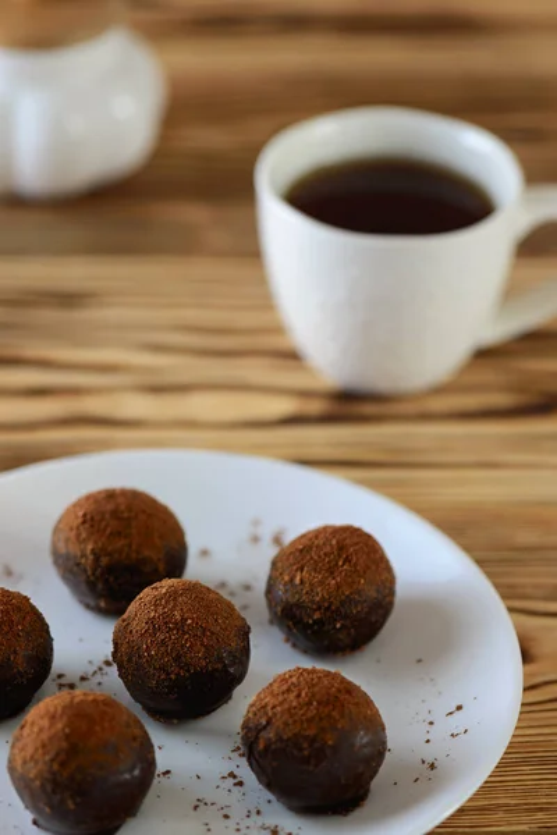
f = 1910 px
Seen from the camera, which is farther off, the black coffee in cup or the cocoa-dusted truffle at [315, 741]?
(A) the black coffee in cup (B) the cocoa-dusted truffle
(A)
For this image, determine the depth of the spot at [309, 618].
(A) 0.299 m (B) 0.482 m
(B)
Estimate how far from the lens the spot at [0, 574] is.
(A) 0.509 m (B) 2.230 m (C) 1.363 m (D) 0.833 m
(A)
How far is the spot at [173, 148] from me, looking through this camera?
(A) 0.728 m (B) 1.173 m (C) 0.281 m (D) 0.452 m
(A)
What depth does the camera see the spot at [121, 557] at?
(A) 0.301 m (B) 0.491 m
(B)
